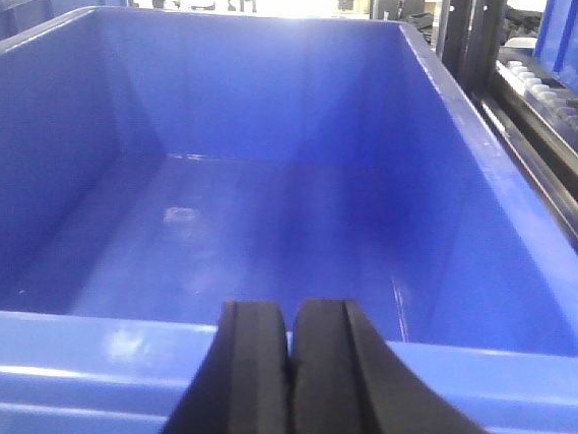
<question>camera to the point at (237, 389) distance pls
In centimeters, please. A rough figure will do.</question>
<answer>8 centimeters</answer>
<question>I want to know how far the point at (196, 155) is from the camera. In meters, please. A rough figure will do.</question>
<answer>0.61 meters</answer>
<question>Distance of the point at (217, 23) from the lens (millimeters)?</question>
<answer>538 millimeters</answer>
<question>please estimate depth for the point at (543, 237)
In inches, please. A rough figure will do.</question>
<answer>8 inches</answer>
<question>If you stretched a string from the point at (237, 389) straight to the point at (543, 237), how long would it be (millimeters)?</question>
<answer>162 millimeters</answer>
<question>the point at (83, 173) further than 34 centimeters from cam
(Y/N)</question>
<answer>Y</answer>
